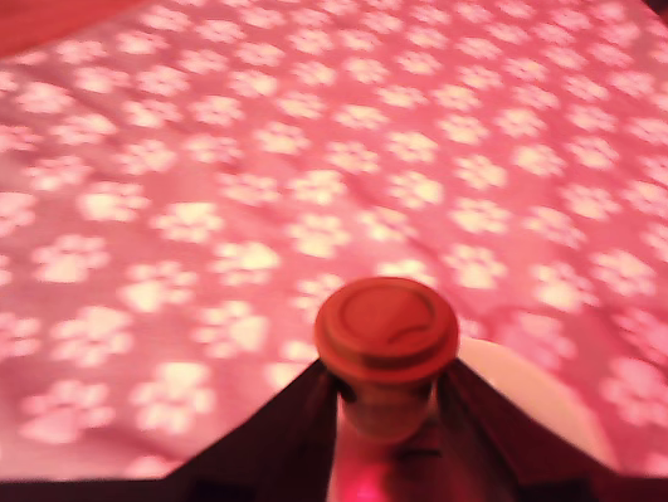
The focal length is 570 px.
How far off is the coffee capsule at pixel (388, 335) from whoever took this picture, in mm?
approx. 105 millimetres
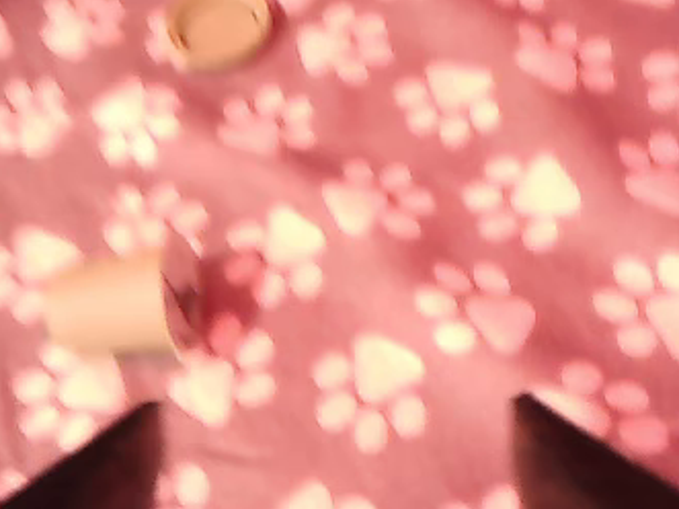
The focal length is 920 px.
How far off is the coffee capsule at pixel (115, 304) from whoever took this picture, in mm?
approx. 249 millimetres
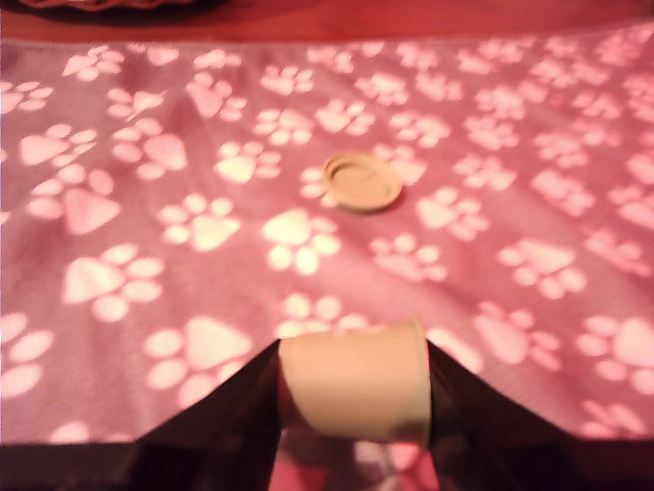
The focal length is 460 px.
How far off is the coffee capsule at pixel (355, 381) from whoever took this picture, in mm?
approx. 111 millimetres
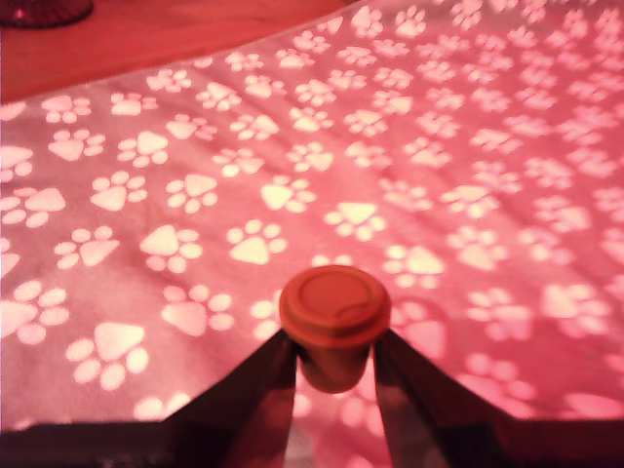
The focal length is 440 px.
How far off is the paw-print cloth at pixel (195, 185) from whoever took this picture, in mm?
approx. 267 millimetres
